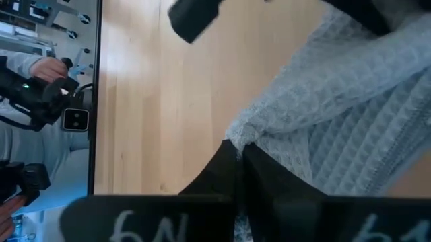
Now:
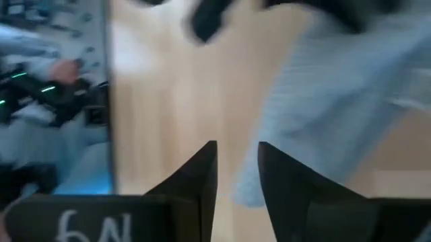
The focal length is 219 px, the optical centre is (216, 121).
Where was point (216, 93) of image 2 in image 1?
[208, 99]
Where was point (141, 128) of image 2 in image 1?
[126, 135]
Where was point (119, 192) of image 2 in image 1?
hidden
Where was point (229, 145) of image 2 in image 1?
hidden
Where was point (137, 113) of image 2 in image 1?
[122, 119]
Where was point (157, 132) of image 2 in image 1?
[142, 139]
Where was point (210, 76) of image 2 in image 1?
[202, 81]
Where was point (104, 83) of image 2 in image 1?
[91, 84]
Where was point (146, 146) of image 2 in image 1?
[129, 155]
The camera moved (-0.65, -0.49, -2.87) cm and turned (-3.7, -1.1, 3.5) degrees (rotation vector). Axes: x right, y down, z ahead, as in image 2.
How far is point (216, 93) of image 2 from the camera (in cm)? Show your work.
Match in image 1: (208, 99)
Lens distortion: small
Corrected for the turn = (208, 99) rotated by (3.7, 1.1, -3.5) degrees = (210, 85)
Disparity in y = 85 - 93 = -8 px, too small to triangulate
Depth ≈ 26.7 cm
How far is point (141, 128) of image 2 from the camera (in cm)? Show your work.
Match in image 1: (126, 135)
Lens distortion: small
Corrected for the turn = (126, 135) rotated by (3.7, 1.1, -3.5) degrees = (132, 126)
Disparity in x = 132 - 141 = -9 px, too small to triangulate
Depth ≈ 38.4 cm
